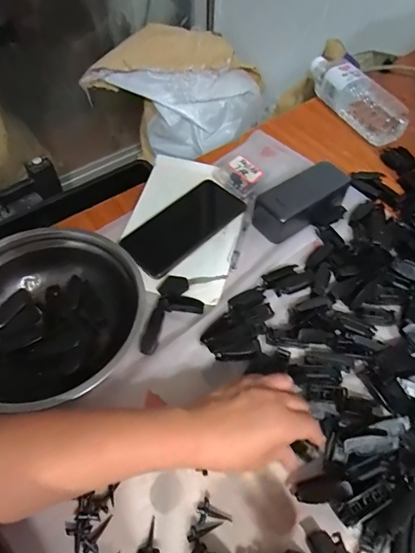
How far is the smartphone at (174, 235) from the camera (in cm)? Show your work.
Edge pixels: (136, 263), (226, 190)
Real span across the line of sight ≈ 15.4 cm
Span in the image = sqrt((226 - 136)^2 + (263 - 190)^2) = 116 px
Focal length ≈ 390 px
Distance from the camera = focal length * real span / span in the image = 390 * 15.4 / 116 = 51.8 cm
